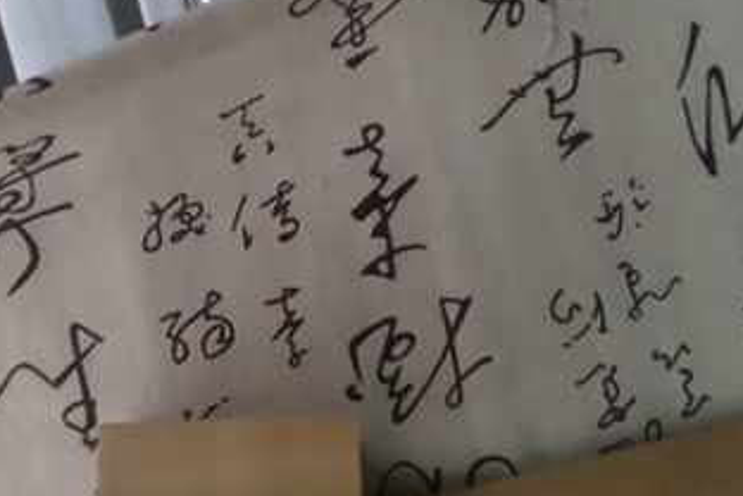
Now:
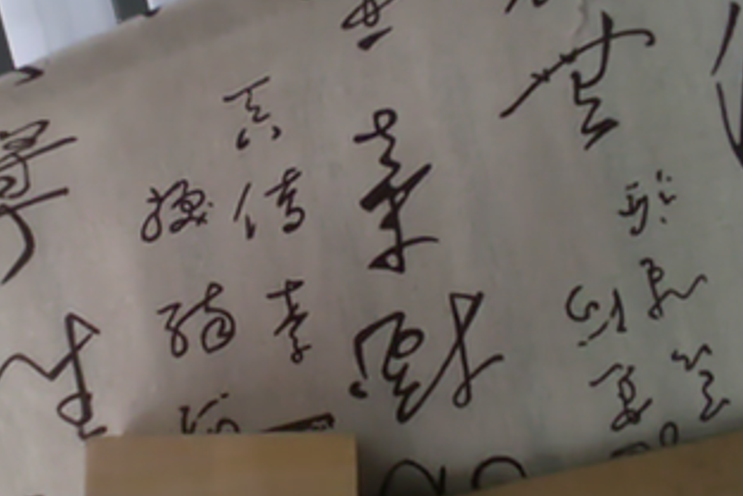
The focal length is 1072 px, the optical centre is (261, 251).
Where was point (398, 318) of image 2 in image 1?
[391, 322]
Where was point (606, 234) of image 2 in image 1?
[584, 240]
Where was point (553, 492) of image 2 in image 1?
[545, 488]
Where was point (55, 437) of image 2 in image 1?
[60, 444]
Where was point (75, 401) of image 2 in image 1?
[79, 408]
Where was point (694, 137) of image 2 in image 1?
[663, 146]
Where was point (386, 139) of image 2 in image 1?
[375, 152]
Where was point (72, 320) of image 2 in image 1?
[76, 329]
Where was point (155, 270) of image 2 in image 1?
[157, 280]
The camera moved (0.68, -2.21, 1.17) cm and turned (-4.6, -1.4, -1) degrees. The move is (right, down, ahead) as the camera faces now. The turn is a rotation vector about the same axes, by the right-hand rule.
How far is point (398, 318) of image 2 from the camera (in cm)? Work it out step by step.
Match in image 1: (391, 322)
Lens distortion: small
With the camera's turn undone = (391, 322) rotated by (4.6, 1.4, 1) degrees = (417, 238)
Shift in y = 238 − 318 = -80 px
Pixels from centre = 238 − 251 = -13 px
Depth = (focal length × move down − pixels from centre × move ahead) ÷ shift = (1072 × (-2.21) − (-13) × 1.17) ÷ (-80) = (-2369.12 − (-15.21)) ÷ (-80) = -2353.91 ÷ (-80) = 29.4 cm
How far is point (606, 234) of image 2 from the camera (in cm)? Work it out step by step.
Match in image 1: (584, 240)
Lens distortion: small
With the camera's turn undone = (584, 240) rotated by (4.6, 1.4, 1) degrees = (615, 159)
Shift in y = 159 − 234 = -75 px
Pixels from centre = 159 − 251 = -92 px
Depth = (focal length × move down − pixels from centre × move ahead) ÷ shift = (1072 × (-2.21) − (-92) × 1.17) ÷ (-75) = (-2369.12 − (-107.64)) ÷ (-75) = -2261.48 ÷ (-75) = 30.2 cm
